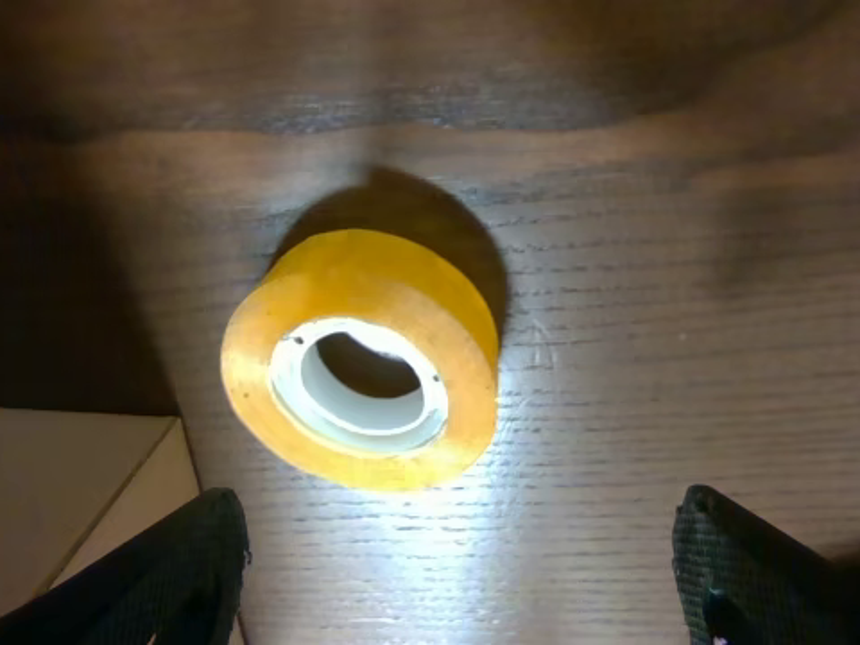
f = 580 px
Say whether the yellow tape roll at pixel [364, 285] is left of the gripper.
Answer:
yes
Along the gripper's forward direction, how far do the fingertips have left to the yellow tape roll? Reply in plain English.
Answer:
Looking down the gripper's axis, the fingertips are behind the yellow tape roll by 2.7 cm.
